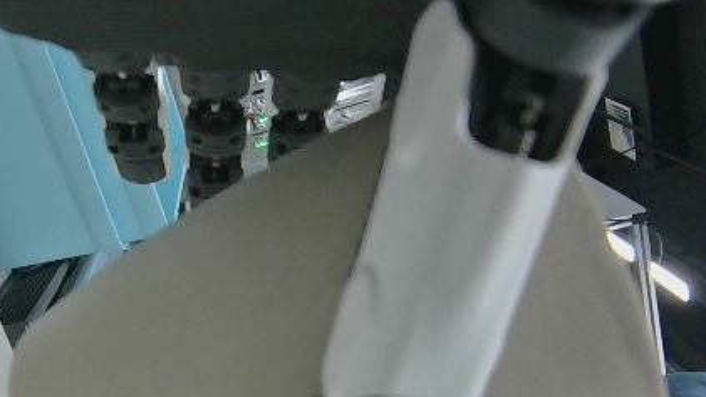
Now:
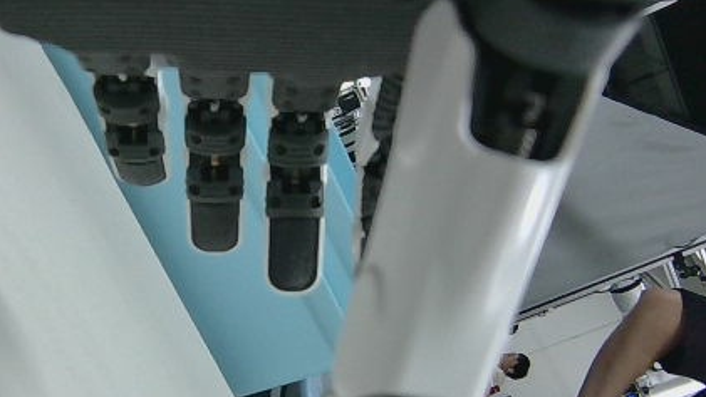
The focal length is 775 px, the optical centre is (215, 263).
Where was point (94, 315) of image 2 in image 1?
out of view
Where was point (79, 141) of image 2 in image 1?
out of view
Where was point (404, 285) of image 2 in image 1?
moved
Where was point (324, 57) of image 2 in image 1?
on the gripper
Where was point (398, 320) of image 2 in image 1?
moved
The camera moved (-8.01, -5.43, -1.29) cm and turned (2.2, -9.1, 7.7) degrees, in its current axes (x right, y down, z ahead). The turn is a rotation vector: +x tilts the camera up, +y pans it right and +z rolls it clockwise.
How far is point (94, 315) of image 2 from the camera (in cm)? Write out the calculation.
Match in image 1: out of view, so can't triangulate
Estimated depth ~ 37.6 cm
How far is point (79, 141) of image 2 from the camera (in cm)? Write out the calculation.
Match in image 1: out of view, so can't triangulate
Estimated depth ~ 44.8 cm
